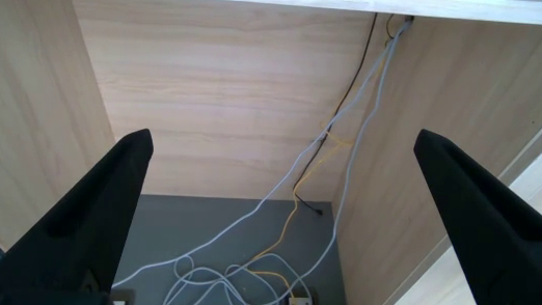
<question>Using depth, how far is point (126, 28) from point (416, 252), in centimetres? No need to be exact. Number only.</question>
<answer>81</answer>
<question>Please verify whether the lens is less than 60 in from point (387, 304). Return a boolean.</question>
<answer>True</answer>
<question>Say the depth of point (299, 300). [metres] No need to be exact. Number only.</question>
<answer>1.05</answer>
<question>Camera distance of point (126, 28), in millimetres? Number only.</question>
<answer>800</answer>
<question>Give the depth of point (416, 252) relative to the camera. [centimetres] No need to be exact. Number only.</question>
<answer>69</answer>
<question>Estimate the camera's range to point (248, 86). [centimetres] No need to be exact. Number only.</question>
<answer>92</answer>
